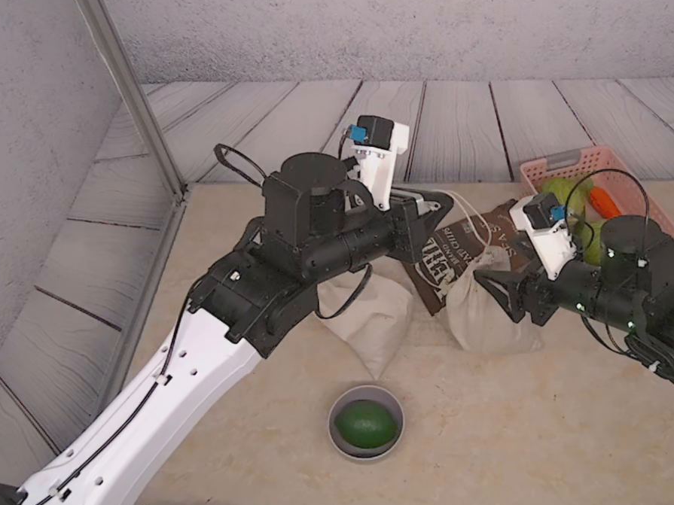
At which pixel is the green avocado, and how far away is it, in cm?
(369, 424), 82.7 cm
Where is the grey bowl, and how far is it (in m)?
(369, 422), 0.827 m
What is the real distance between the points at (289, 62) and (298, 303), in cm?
69.3
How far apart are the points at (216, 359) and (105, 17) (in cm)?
78.2
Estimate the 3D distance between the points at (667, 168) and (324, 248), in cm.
97.5
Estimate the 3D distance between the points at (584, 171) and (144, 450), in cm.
102.0
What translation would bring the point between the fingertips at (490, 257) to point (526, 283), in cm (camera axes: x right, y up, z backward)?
2.7, -2.3, 9.6
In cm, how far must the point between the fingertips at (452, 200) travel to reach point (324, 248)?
17.9
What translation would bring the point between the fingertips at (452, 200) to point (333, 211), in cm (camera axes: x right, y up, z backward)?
-11.3, -1.6, 15.3
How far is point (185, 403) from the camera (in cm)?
43.0
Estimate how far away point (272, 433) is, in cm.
88.8
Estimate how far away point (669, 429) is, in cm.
89.1
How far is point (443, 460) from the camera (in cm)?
86.3
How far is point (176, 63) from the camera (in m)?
1.05
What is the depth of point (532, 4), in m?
0.97
